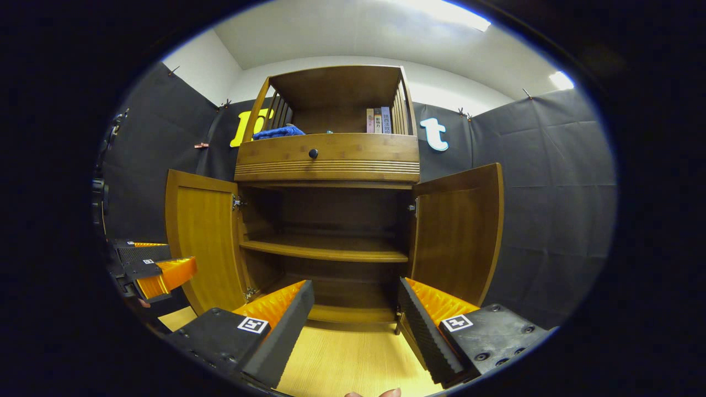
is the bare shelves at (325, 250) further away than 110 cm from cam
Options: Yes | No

No

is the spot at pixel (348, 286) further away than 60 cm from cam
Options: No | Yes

Yes

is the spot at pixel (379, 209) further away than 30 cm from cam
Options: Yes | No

Yes

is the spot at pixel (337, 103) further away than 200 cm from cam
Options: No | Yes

No

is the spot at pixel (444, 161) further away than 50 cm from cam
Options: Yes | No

Yes

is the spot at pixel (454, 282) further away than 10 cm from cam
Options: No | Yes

Yes

